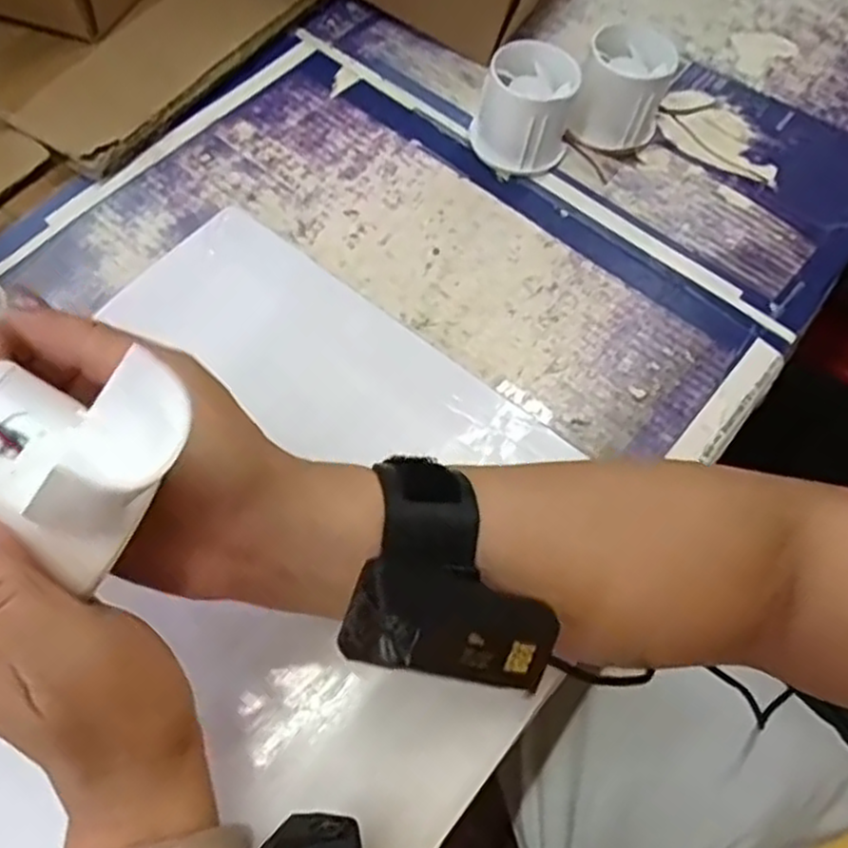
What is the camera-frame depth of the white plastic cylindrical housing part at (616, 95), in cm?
45.0
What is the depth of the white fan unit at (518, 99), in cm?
43.8
